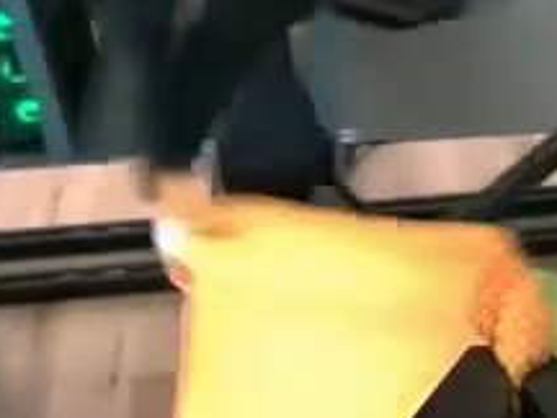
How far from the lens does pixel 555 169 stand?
2.418 ft

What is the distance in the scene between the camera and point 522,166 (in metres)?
0.748

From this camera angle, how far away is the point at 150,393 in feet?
2.128

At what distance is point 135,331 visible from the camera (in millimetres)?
698
